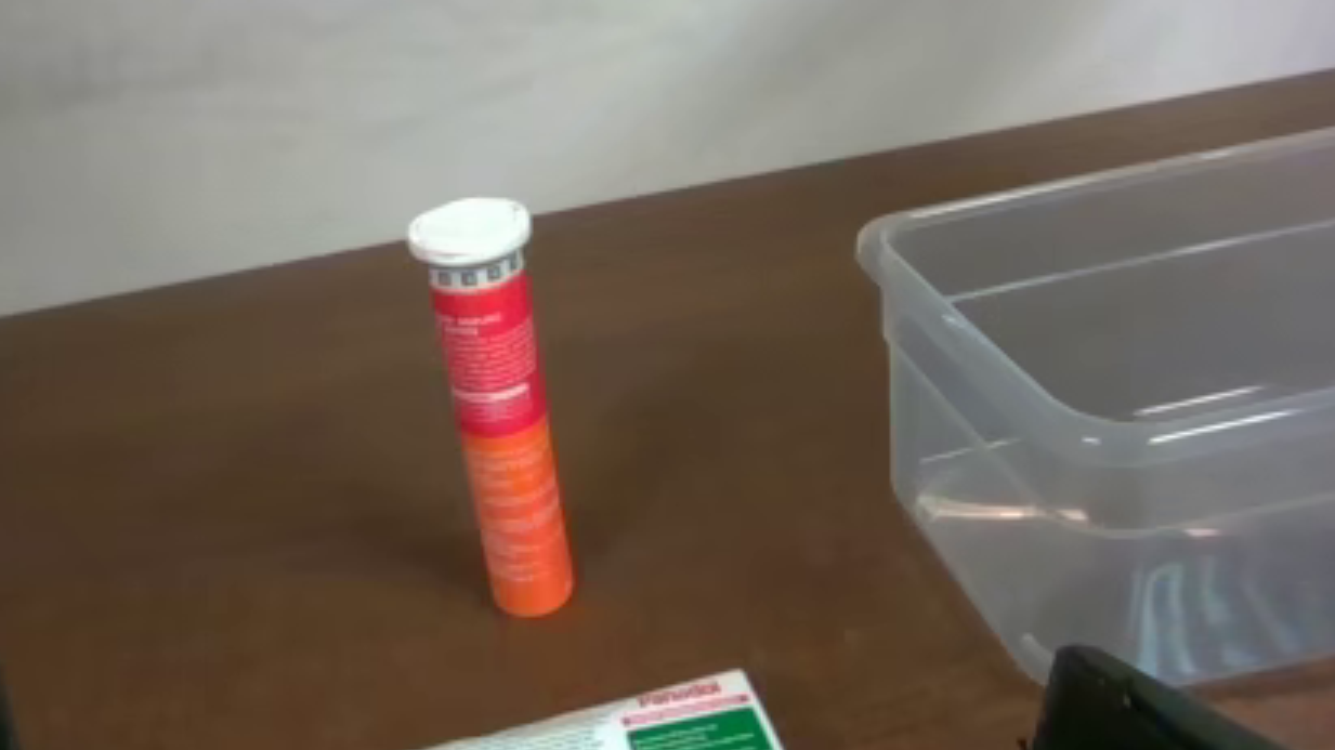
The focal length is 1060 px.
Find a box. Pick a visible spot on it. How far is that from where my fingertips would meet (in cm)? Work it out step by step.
Where the fingertips would meet: pixel (526, 710), depth ≈ 9.5 cm
Box: pixel (1229, 349), depth ≈ 38.2 cm
Forward = object depth − fingertip depth = 38.2 − 9.5 = 28.7 cm
Right of the fingertips ≈ 25.4 cm
Down from the fingertips ≈ -3.0 cm
Total distance = √(forward² + right² + down²) = √(28.7² + 25.4² + (-3.0)²) = 38.4 cm
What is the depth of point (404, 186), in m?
0.624
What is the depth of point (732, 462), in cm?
40.5
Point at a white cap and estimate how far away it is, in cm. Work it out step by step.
Location: (472, 232)
Edge pixels: (410, 232), (527, 232)
Span in the image = 527 − 410 = 117 px
Physical span ≈ 3.2 cm
Distance = focal length × physical span / span in the image = 1060 × 3.2 / 117 = 29.0 cm
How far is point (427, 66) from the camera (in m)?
0.594
